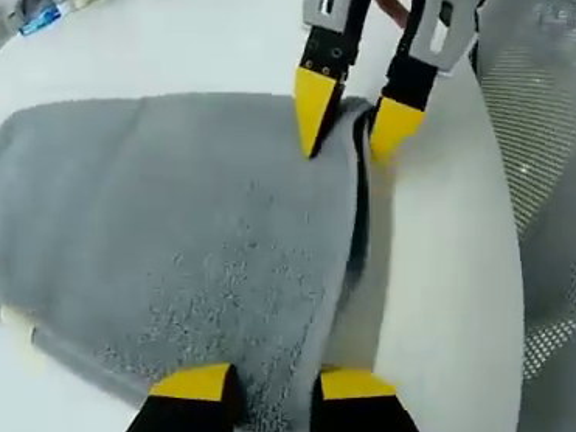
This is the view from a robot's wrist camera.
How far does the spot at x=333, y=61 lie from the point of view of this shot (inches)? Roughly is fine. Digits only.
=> 6
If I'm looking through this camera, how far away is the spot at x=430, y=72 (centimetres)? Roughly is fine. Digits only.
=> 14
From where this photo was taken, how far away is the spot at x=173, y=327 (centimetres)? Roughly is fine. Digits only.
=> 13
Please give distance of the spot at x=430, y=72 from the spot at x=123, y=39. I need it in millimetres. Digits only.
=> 385
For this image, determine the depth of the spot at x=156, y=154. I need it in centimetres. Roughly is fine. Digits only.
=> 18
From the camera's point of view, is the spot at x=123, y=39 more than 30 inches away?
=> No
